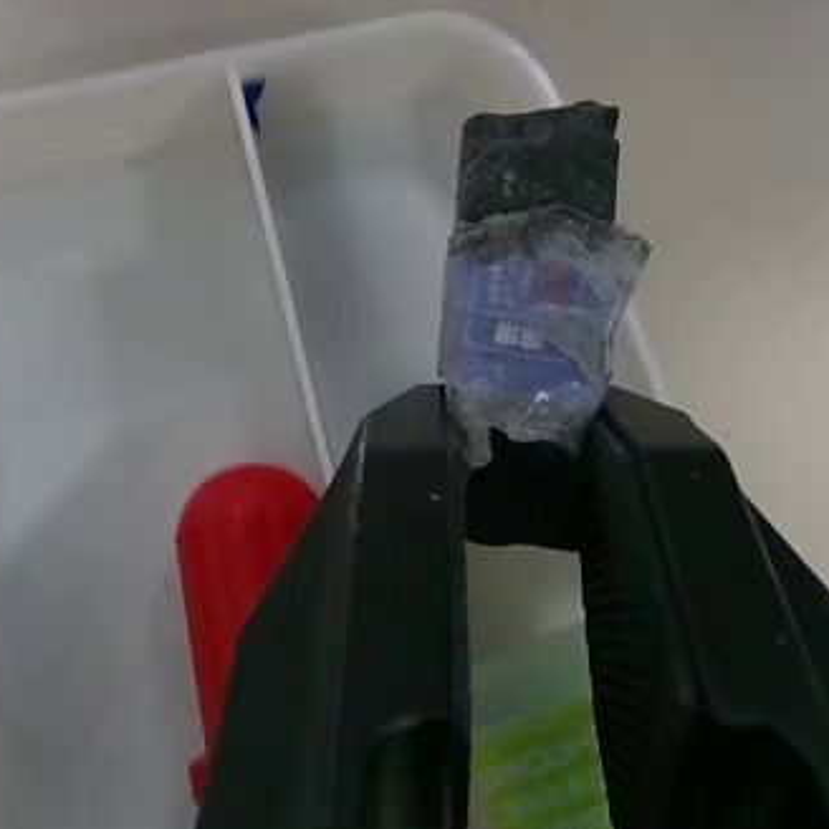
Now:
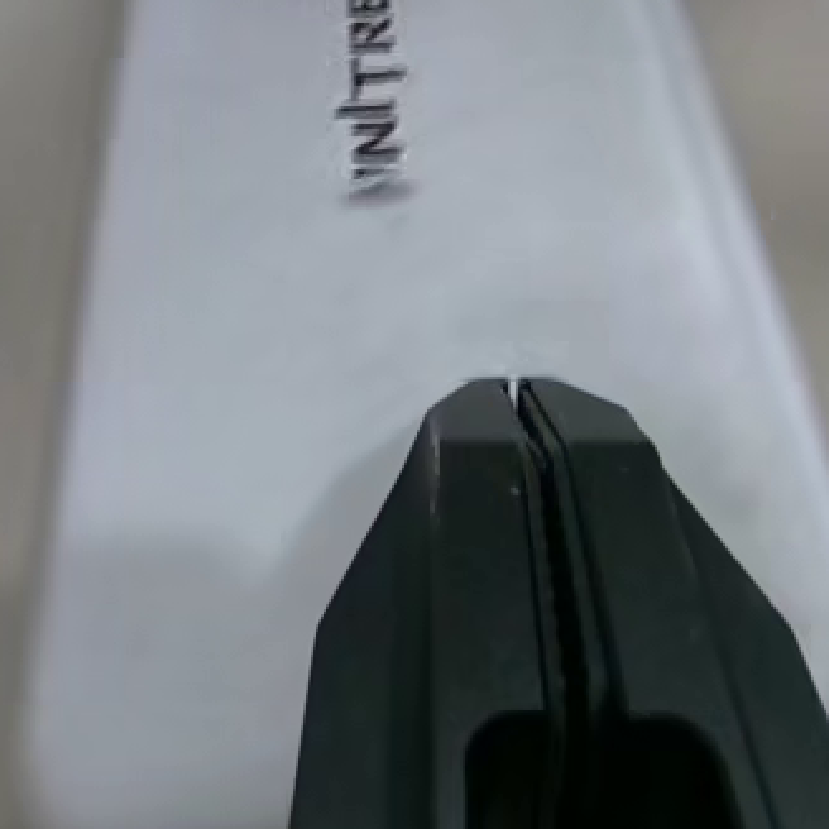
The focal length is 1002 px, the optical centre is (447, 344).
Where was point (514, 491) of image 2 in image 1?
on the gripper
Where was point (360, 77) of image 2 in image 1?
out of view
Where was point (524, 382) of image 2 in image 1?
moved
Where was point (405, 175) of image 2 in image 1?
out of view
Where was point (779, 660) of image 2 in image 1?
on the gripper
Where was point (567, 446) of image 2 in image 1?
on the gripper
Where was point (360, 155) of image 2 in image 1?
out of view
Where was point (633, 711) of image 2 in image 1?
on the gripper
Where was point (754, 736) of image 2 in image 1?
on the gripper
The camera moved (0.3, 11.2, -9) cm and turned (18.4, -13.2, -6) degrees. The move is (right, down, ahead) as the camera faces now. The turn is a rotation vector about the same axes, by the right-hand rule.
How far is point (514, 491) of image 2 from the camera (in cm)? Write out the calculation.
In image 1: it moves with the camera, so can't triangulate
Depth ≈ 7.2 cm
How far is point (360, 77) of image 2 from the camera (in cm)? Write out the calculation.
In image 1: out of view, so can't triangulate
Depth ≈ 13.0 cm
